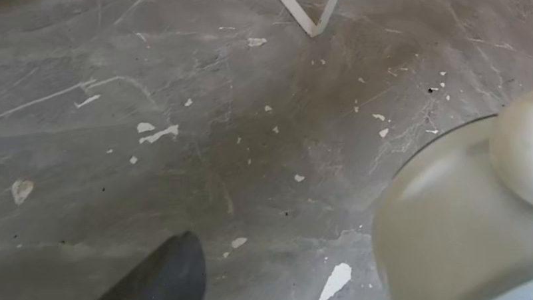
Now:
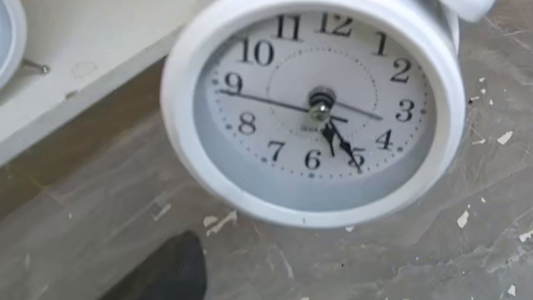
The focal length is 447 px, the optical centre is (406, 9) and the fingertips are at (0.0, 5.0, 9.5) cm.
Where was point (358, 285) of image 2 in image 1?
[299, 238]
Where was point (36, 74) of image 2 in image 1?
out of view
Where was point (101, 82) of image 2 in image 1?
out of view
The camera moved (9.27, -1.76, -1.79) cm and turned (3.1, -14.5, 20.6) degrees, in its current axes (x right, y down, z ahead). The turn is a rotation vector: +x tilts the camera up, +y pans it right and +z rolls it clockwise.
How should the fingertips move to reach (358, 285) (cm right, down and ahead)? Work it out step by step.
Match in image 1: (299, 238)
Lens distortion: small
With the camera's turn undone = (299, 238) rotated by (-3.1, 14.5, -20.6) degrees = (504, 271)
Disparity in x = 504 - 358 = 146 px
Pixels from centre = 504 - 406 = 98 px
Depth = (focal length * move right - pixels from centre * move ahead) / disparity = (447 * 9.27 - 98 * (-1.79)) / 146 = (4143.69 - (-175.42)) / 146 = 4319.11 / 146 = 29.6 cm
Right of the camera: about -3.2 cm
Down from the camera: about 17.2 cm
From the fingertips = (right, down, depth) - fingertips = (-3.2, 17.2, 29.6) - (0.0, 5.0, 9.5) = (-3.2, 12.2, 20.1) cm
If I closed now, would that point be between the fingertips? no
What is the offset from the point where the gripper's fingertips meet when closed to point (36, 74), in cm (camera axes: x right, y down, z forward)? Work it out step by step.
Match in image 1: out of view, so can't triangulate
Depth: about 22.7 cm
Right of the camera: about -18.9 cm
Down from the camera: about 3.1 cm
From the fingertips = (right, down, depth) - fingertips = (-18.9, 3.1, 22.7) - (0.0, 5.0, 9.5) = (-18.9, -1.9, 13.2) cm
If I closed now, would that point be between the fingertips? no
